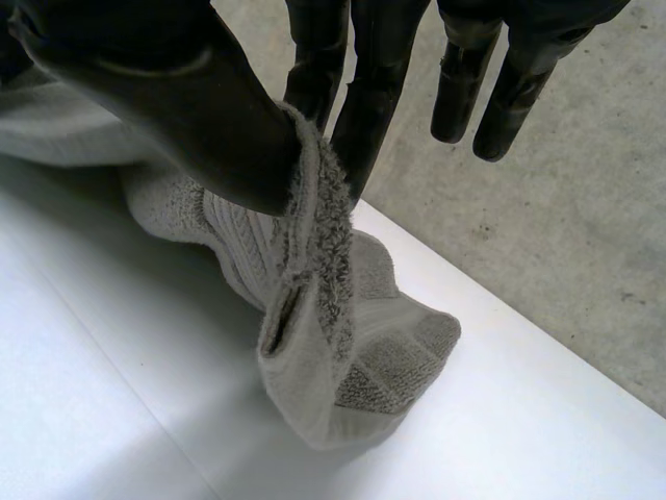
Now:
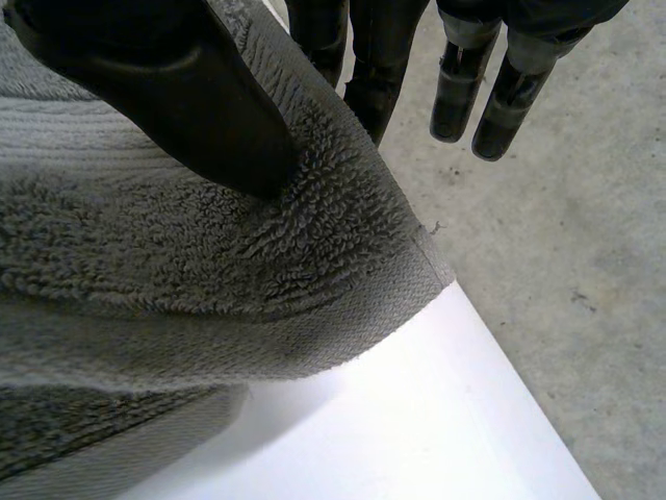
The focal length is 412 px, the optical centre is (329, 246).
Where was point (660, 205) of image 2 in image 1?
[660, 207]
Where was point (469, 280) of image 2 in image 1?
[531, 310]
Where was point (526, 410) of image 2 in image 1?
[624, 404]
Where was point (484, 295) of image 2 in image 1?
[548, 318]
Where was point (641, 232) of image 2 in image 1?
[654, 232]
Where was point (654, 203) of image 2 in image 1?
[654, 207]
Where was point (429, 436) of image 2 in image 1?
[571, 458]
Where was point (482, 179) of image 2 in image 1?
[509, 227]
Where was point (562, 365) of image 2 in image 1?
[637, 355]
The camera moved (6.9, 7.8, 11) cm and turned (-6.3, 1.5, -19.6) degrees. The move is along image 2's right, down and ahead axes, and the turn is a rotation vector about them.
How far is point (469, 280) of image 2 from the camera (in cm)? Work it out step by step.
Same point in image 1: (531, 310)
Lens distortion: small
Without the rotation = (531, 310) rotated by (6.3, -1.5, 19.6) degrees = (490, 325)
Parallax in y = 325 - 280 = 45 px
Pixels from centre = 325 - 246 = 79 px
Depth = (focal length × move down - pixels from centre × move ahead) / parallax = (412 × 7.8 - 79 × 11) / 45 = (3213.6 - 869) / 45 = 2344.6 / 45 = 52.1 cm
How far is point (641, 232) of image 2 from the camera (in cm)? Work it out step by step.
Same point in image 1: (654, 232)
Lens distortion: small
Without the rotation = (654, 232) rotated by (6.3, -1.5, 19.6) degrees = (629, 294)
Parallax in y = 294 - 232 = 62 px
Pixels from centre = 294 - 246 = 48 px
Depth = (focal length × move down - pixels from centre × move ahead) / parallax = (412 × 7.8 - 48 × 11) / 62 = (3213.6 - 528) / 62 = 2685.6 / 62 = 43.3 cm
